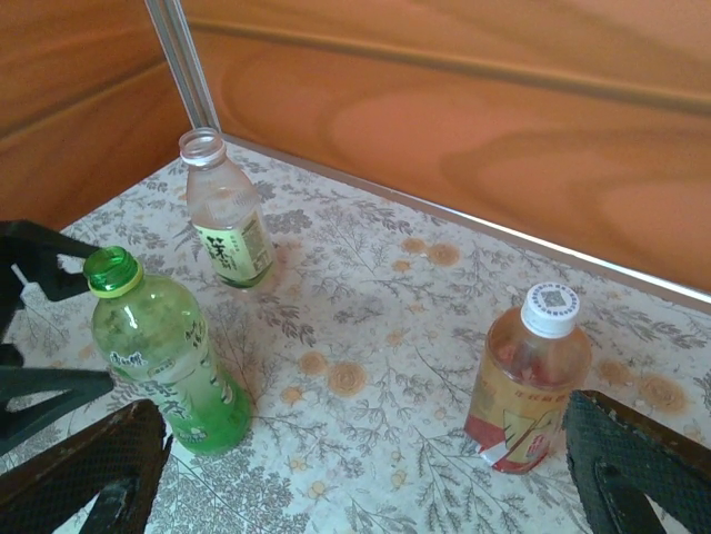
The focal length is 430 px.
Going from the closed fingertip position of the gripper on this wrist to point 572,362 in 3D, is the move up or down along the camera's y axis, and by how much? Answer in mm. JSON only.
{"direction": "down", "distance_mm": 23}

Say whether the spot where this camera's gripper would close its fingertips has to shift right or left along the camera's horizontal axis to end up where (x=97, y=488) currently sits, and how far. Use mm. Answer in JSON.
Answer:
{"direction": "left", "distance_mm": 46}

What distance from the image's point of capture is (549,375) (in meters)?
0.259

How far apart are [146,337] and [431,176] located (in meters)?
0.454

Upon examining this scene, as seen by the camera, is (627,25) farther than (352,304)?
No

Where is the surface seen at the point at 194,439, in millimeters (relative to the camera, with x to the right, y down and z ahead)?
(-134, 140, 356)

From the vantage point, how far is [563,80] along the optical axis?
0.436 m

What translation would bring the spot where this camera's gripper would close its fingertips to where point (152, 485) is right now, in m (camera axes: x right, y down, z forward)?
(-0.045, 0.012, -0.007)

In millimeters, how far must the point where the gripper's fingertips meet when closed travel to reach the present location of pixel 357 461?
307

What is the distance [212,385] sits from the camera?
0.332 metres

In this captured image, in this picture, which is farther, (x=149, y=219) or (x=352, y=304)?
(x=149, y=219)

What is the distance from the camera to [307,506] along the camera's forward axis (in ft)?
1.151

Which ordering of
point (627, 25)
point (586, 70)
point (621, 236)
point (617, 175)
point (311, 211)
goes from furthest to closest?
point (311, 211) > point (621, 236) > point (617, 175) > point (586, 70) > point (627, 25)

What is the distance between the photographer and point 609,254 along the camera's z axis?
52.3 cm

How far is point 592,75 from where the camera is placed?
41.7cm

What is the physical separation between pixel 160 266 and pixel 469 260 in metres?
0.396

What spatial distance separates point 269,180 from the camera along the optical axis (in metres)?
0.680

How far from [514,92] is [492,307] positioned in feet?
0.778

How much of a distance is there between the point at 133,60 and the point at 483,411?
29.41 inches

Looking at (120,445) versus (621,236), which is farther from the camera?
(621,236)

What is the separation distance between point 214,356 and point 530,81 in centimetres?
41.5

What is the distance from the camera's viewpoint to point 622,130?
0.433 meters

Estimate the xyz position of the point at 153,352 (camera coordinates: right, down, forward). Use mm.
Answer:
(-128, 51, 271)

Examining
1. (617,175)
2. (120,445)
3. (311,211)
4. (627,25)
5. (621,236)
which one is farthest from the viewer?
(311,211)

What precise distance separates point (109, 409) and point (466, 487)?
0.346 m

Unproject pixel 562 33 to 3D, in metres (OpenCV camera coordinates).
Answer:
(0.196, -0.226, 0.409)

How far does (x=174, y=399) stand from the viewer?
0.312m
